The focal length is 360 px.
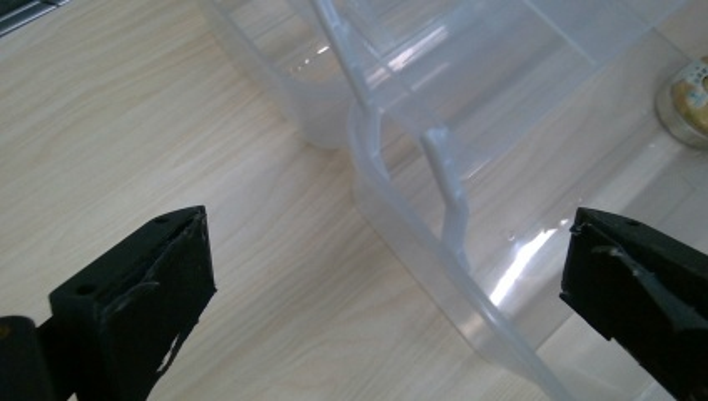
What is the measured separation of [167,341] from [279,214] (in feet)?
0.621

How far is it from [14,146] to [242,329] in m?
0.219

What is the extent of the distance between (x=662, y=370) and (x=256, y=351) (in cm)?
22.1

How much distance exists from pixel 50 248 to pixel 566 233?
368 mm

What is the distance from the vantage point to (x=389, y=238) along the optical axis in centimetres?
26.0

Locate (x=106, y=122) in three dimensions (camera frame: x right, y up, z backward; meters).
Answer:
(-0.189, 0.059, -0.274)

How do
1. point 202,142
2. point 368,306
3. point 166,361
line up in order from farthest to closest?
point 202,142
point 368,306
point 166,361

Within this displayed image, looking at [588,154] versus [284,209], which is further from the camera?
[588,154]

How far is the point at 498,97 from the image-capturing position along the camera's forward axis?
0.963 feet

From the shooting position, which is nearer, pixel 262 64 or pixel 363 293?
pixel 363 293

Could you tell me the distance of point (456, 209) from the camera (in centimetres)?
26.8

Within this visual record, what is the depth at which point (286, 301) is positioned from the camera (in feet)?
0.807

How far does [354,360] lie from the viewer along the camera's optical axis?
9.40 inches

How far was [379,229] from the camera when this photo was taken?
26.2 cm

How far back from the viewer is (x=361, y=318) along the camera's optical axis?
0.806 ft

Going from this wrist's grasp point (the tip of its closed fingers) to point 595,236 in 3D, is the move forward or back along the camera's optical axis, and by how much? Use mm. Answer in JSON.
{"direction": "back", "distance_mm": 34}

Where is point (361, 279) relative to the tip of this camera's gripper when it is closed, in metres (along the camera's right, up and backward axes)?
(-0.005, -0.047, -0.139)

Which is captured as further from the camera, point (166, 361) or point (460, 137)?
point (460, 137)

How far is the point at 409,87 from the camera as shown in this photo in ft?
0.958

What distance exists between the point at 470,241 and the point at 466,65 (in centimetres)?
14.6

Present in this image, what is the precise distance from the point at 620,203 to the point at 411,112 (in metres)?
0.174

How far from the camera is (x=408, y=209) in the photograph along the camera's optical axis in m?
0.267

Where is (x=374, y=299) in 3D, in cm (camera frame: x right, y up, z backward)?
(1.4, -6.8, -24.9)

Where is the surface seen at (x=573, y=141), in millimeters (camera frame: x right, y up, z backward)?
(174, 47, -286)

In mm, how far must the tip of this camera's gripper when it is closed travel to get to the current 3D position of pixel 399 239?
150

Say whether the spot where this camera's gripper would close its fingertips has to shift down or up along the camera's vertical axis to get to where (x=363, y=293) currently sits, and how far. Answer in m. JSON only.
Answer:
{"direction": "down", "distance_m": 0.056}

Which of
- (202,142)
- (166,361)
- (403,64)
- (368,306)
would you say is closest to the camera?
(166,361)
